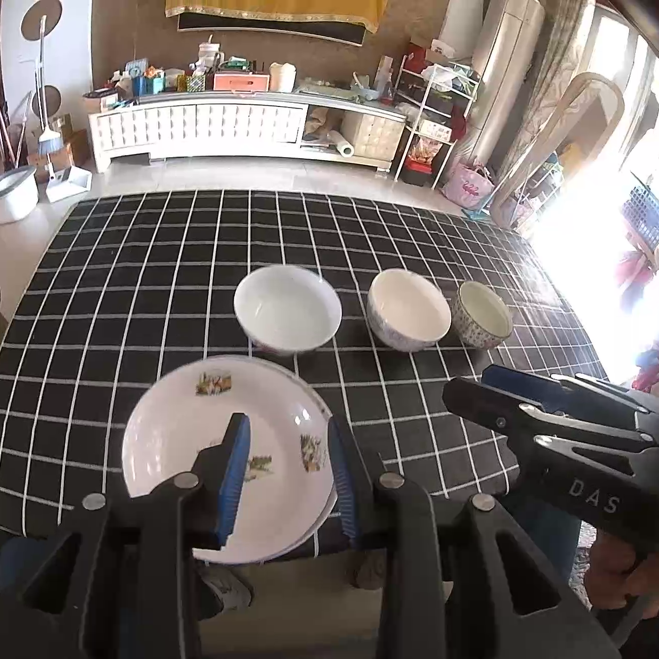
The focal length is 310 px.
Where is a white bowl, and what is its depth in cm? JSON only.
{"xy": [288, 307], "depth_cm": 36.2}
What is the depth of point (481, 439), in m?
0.323
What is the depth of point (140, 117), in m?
1.145
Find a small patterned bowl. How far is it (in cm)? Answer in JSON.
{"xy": [483, 315], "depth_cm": 39.1}
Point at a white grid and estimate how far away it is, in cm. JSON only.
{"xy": [141, 284], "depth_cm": 38.0}
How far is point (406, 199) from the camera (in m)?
1.537
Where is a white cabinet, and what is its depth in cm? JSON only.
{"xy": [242, 124], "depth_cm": 131.7}
